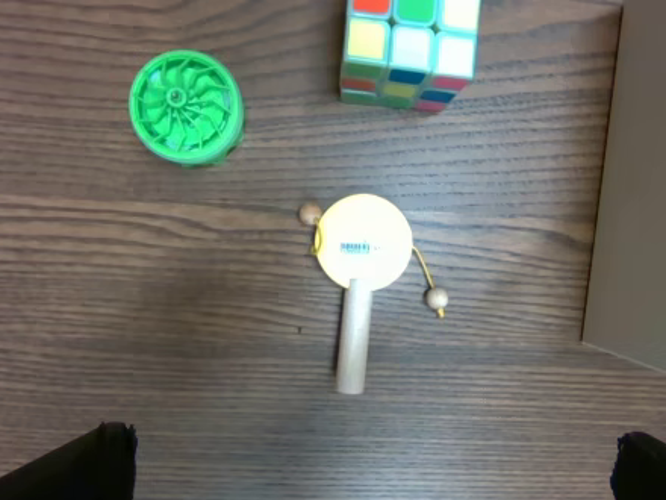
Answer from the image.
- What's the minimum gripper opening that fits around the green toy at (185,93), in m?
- around 0.052m
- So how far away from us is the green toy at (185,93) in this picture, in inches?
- around 8.9in
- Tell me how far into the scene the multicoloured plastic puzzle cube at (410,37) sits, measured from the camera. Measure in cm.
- around 20.4cm
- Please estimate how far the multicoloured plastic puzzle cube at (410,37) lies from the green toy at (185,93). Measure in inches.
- around 4.2in
